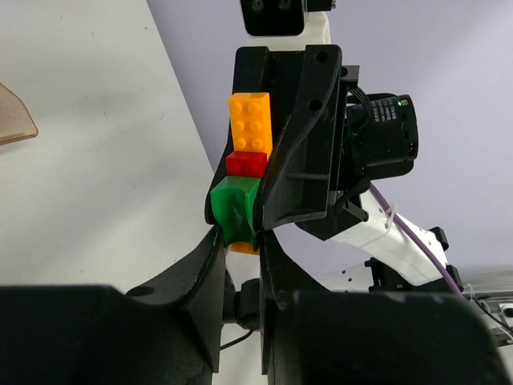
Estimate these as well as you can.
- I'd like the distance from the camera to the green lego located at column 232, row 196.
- Somewhere near 13 centimeters.
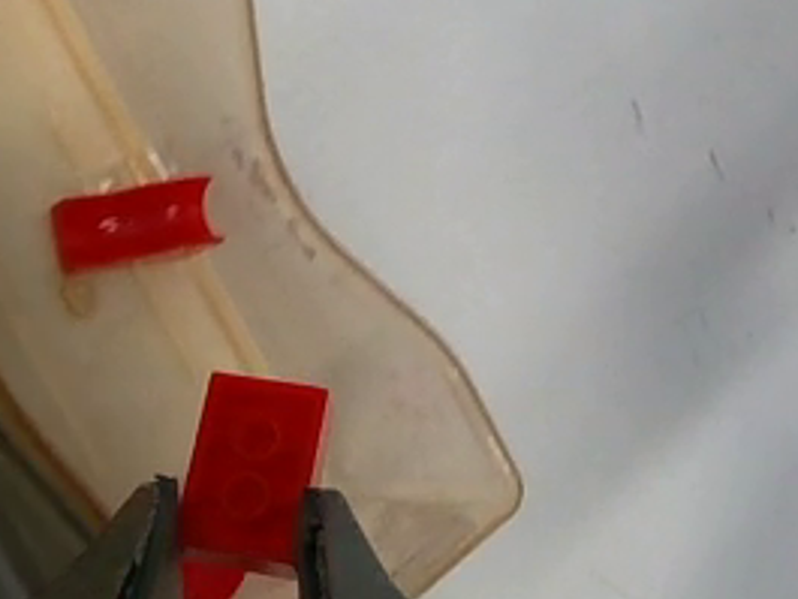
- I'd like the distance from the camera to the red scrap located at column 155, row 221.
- Somewhere near 26 centimeters.
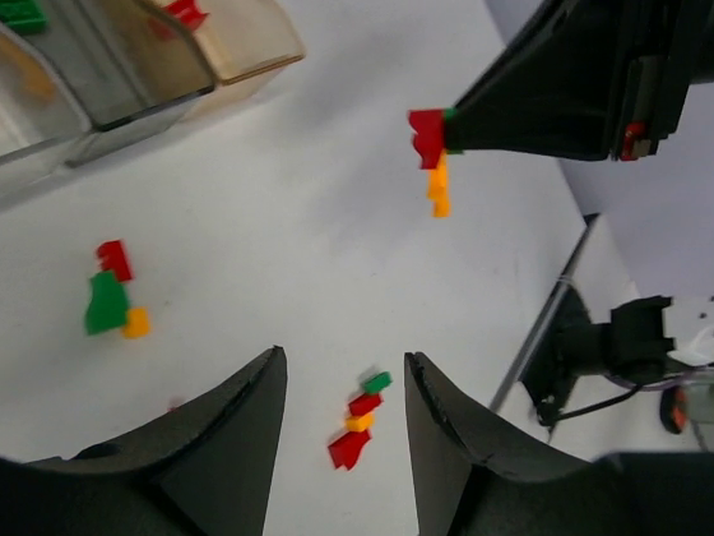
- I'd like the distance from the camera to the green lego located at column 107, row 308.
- Somewhere near 27 centimeters.
